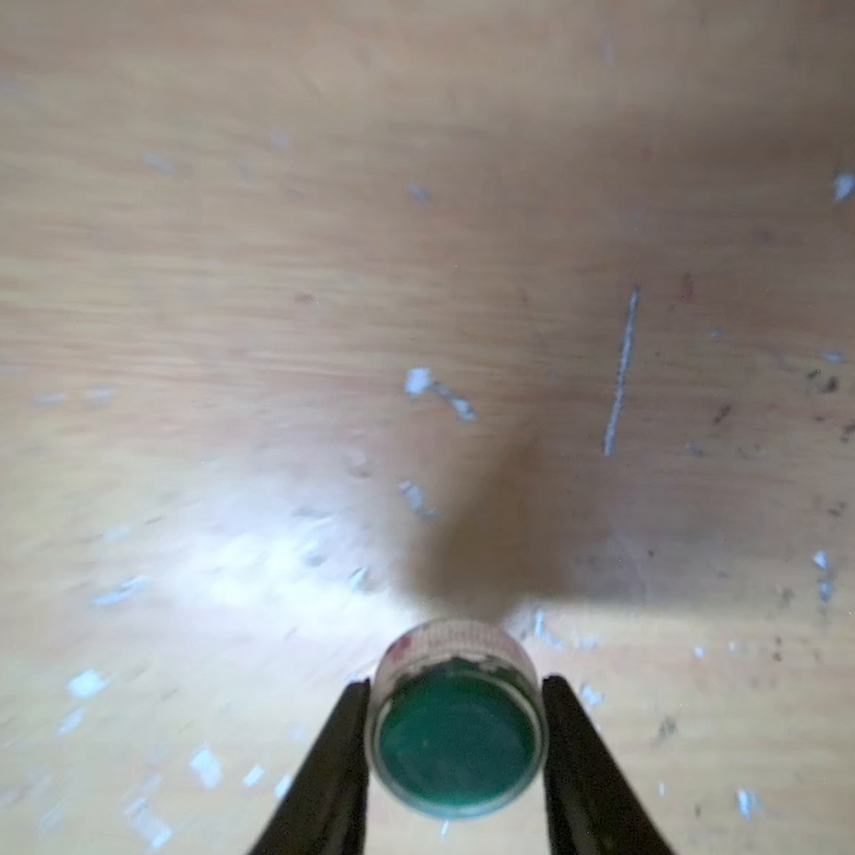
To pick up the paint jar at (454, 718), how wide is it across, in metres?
0.029 metres
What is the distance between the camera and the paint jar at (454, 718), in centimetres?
7.8 centimetres
